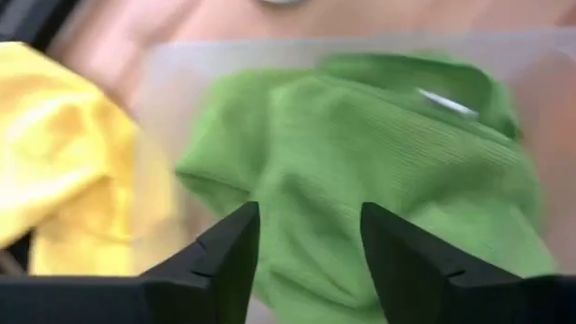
- pixel (22, 248) z-depth: 11.0 inches
- pixel (566, 129) distance from lens: 8.1 inches
- distance pixel (467, 70) to pixel (566, 129): 4.0 inches
- pixel (380, 110) → pixel (388, 310) length: 4.2 inches
- deeper object, pixel (388, 310) vs pixel (380, 110): pixel (380, 110)
- distance pixel (142, 172) to pixel (379, 119): 7.7 inches
- camera-to-pixel (142, 172) distance: 9.9 inches
